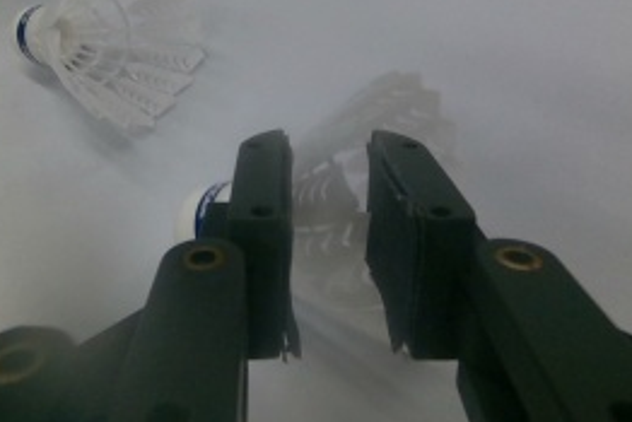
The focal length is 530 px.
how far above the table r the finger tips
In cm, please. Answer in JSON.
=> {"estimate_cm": 5.3}
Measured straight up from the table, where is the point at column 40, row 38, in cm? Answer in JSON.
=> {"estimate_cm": 2.4}
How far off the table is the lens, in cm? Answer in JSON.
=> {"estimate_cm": 14.9}
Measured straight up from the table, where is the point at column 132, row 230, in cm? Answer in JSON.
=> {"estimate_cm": 0.0}
